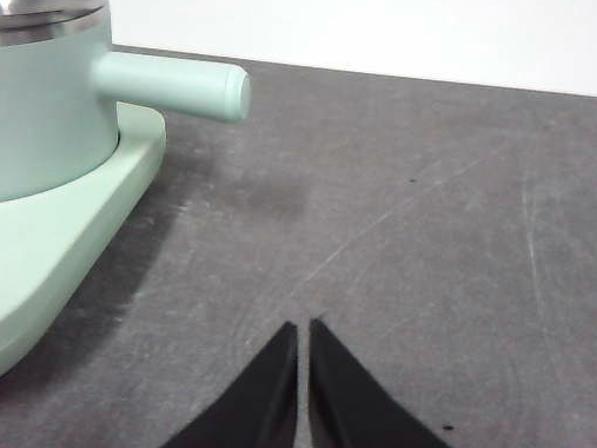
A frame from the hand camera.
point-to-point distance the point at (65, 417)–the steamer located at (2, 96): 153 mm
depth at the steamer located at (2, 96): 254 mm
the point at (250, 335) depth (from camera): 292 mm
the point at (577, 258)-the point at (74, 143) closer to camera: the point at (74, 143)
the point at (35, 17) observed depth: 252 mm
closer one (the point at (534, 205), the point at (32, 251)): the point at (32, 251)
